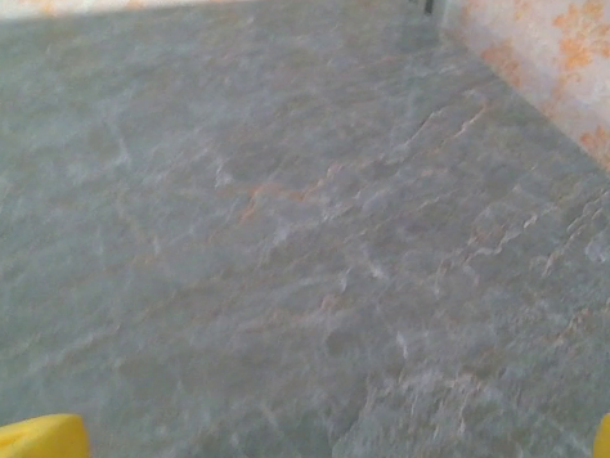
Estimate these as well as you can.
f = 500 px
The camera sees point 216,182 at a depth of 28.3 cm.
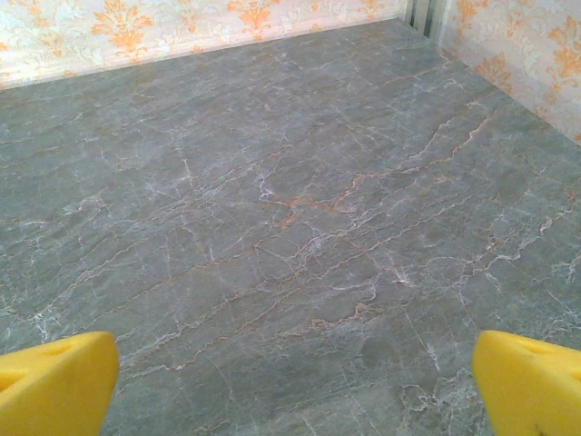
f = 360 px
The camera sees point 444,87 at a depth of 31.3 cm.
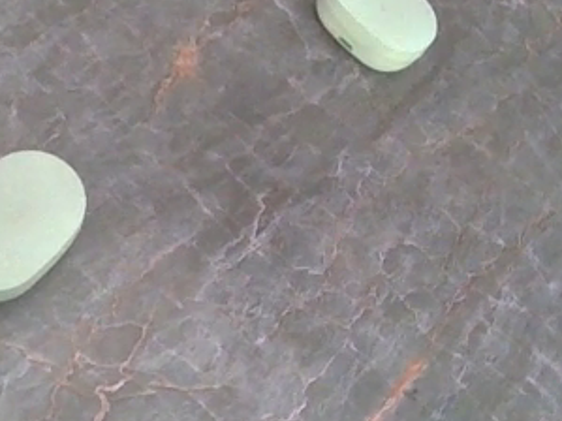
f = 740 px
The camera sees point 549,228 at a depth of 37.2 cm.
